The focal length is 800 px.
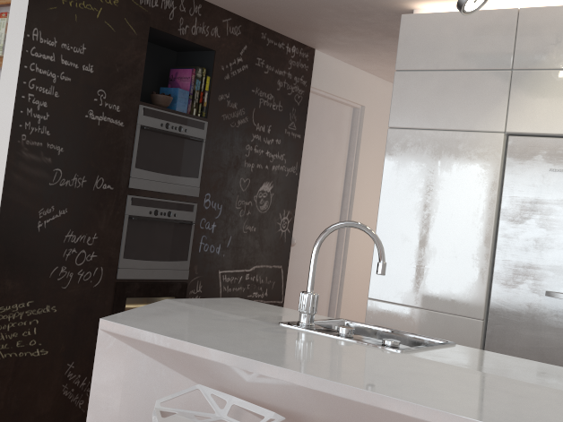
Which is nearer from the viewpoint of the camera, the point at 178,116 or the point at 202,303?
the point at 202,303

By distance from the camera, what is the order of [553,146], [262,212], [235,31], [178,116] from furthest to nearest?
[262,212] > [235,31] > [178,116] > [553,146]

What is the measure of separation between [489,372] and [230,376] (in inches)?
30.6

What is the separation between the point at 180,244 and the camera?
15.5 ft

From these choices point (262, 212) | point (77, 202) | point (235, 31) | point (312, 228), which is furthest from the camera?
point (312, 228)

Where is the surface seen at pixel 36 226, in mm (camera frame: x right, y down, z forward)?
(-1203, 75, 3859)

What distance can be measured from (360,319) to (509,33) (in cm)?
330

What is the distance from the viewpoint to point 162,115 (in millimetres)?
4486

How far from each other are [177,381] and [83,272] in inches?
69.8

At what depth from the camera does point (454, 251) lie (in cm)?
400

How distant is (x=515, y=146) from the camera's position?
3878mm

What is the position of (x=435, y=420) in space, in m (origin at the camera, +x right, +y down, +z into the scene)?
(0.37, 0.51, 1.97)

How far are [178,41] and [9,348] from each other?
2004 millimetres

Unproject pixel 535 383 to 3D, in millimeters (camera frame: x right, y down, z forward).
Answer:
(729, 496, 2340)

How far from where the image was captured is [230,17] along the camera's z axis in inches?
193

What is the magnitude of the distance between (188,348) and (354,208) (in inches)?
161

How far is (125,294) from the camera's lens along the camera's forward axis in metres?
4.38

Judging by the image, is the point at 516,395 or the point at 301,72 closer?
the point at 516,395

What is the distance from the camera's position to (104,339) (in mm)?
2655

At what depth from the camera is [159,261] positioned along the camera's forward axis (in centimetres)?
459

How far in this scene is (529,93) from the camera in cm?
384

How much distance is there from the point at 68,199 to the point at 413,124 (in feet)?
6.00

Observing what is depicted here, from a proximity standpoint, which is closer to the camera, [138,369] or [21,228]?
[138,369]
